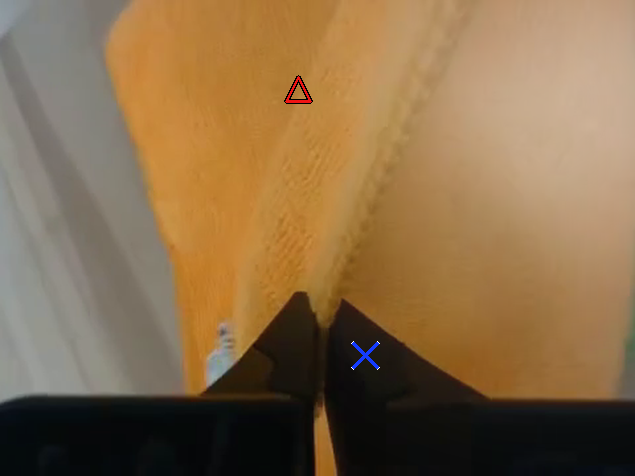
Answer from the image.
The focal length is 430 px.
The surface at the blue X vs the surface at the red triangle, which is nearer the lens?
The surface at the blue X.

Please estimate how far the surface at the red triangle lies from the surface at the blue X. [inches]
4.0 inches or so.

